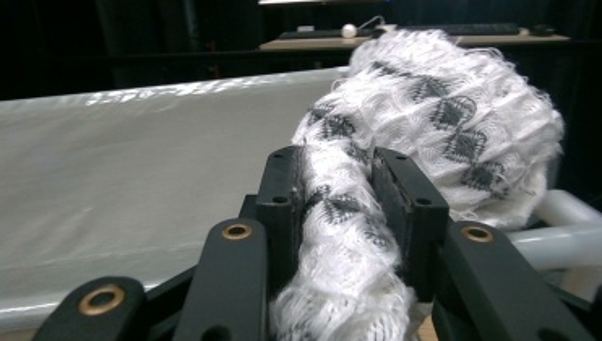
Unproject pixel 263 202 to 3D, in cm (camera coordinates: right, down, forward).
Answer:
(-0.8, 0.7, 7.8)

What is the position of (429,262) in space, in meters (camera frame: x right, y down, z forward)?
(0.028, 0.020, 0.077)

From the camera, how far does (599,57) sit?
969mm

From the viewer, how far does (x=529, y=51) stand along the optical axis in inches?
39.97

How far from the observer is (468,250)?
6.7 centimetres

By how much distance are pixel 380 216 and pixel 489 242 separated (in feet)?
0.09

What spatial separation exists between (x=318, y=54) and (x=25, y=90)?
1.14 m

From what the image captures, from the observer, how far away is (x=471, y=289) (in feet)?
0.20

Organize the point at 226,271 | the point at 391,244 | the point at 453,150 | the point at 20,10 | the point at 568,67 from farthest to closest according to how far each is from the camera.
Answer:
1. the point at 568,67
2. the point at 20,10
3. the point at 453,150
4. the point at 391,244
5. the point at 226,271

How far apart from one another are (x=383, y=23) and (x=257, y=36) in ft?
1.84

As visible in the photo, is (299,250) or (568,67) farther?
(568,67)

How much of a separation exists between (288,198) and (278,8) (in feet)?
5.39

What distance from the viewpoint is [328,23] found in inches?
62.27

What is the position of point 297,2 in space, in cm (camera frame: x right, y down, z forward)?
(-1.4, -72.5, 150.7)

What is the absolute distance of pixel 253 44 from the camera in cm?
161.4

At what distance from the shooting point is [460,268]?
0.216 ft

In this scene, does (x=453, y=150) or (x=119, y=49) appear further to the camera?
(x=119, y=49)

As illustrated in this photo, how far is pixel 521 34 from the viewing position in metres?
1.13

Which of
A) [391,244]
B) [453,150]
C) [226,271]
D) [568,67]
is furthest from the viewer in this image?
[568,67]

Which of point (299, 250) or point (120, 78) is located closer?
point (299, 250)

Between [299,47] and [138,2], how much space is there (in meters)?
0.82

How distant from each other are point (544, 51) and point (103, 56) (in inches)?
60.27

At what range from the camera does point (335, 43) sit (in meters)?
1.25
